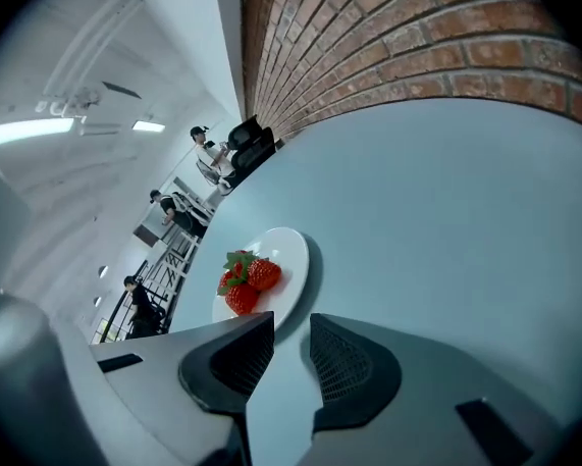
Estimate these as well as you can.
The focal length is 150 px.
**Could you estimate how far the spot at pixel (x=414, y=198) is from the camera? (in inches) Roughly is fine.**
5 inches.

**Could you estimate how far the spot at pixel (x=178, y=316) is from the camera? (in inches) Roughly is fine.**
11 inches.

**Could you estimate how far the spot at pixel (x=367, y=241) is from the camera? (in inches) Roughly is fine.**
5 inches.

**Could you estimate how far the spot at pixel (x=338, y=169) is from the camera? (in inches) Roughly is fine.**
10 inches.

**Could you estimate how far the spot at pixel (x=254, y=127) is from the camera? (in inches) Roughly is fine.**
41 inches.

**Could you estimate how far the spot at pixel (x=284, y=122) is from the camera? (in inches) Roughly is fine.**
49 inches.

